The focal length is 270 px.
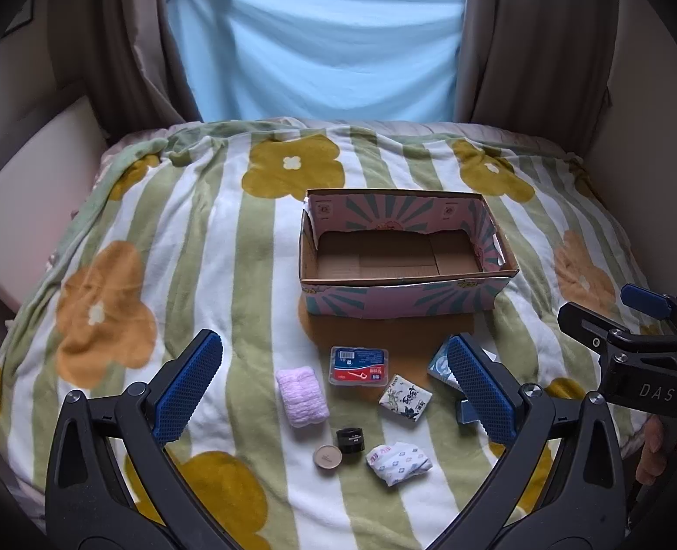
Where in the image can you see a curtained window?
[317, 56]

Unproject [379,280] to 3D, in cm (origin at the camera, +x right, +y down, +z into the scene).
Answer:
(5.2, 0.7, 33.7)

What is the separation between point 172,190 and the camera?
474 millimetres

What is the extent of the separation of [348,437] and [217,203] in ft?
1.64

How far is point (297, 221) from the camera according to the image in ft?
1.68

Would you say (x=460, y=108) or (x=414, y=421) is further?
(x=460, y=108)

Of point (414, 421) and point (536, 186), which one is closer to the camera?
point (414, 421)

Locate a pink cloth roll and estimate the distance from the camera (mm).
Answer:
(301,395), 311 mm

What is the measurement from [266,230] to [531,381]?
543mm

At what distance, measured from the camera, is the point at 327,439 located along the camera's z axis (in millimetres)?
323

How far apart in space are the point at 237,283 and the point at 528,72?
119.0 centimetres

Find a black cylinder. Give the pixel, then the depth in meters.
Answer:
(349, 440), 0.301 meters

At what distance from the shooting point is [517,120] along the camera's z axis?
0.79 metres

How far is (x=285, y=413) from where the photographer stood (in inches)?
13.00

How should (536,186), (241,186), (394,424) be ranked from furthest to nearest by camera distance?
(536,186) → (241,186) → (394,424)

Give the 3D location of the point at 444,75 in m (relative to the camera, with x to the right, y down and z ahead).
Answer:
(0.436, -0.796, 0.803)

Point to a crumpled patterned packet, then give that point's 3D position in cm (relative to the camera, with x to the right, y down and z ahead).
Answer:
(397, 462), at (7.5, 23.9, 27.3)

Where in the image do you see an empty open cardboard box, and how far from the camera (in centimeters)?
[404, 290], 35.1 centimeters

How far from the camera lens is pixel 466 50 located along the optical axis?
611 millimetres

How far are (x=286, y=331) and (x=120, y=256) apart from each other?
36.0cm

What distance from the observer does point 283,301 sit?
435 mm

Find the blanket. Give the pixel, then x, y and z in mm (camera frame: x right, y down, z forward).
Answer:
[204,261], at (-245, -22, 449)

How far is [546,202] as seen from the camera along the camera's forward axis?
55.6cm
